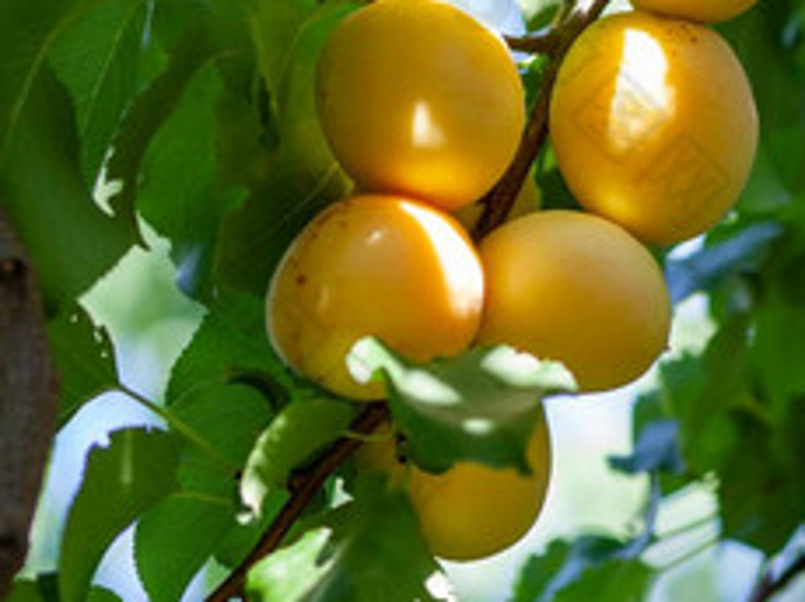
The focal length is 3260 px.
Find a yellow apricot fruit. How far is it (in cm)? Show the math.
Position in the image: (652, 124)
Edge pixels: (621, 12), (687, 239)
Span in pixels = sqrt((687 - 621)^2 + (239 - 12)^2) = 236 px
Actual span: about 4.5 cm
Depth = focal length * actual span / span in pixels = 3260 * 4.5 / 236 = 62.2 cm
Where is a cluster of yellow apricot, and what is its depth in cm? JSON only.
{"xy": [603, 141], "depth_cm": 62.0}
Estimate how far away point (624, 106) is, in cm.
61.6
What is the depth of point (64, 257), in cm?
59.4
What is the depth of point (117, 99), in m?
0.659
